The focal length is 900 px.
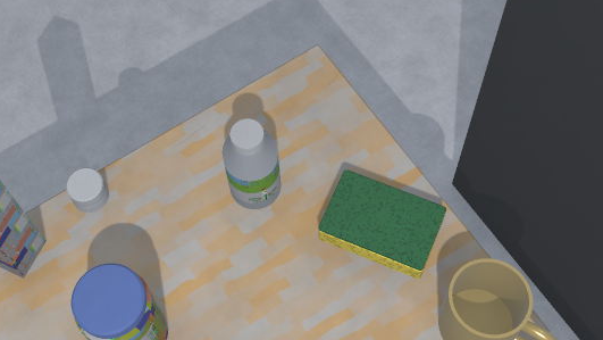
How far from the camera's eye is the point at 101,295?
733 mm

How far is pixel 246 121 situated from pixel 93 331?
0.738 ft

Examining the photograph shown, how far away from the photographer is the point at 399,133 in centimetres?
176.2

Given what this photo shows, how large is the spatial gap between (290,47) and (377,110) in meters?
0.230

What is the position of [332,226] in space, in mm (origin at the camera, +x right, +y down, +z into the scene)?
(28, 53, 845)

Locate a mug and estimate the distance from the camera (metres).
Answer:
(491,311), 0.835 metres

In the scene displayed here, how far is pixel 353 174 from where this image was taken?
0.868m

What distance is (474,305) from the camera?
838 millimetres

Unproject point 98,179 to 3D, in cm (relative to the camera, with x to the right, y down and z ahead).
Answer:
(-19.8, 0.9, 87.1)

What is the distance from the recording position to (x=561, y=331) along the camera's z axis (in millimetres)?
1591

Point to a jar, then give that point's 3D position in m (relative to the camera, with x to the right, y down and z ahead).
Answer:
[119,316], at (-0.146, 0.118, 0.725)

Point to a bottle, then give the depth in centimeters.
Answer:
[251, 165], 81.1 centimeters

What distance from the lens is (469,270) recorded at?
2.587 ft

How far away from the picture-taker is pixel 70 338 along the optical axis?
835 millimetres

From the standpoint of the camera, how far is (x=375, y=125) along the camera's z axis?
924mm
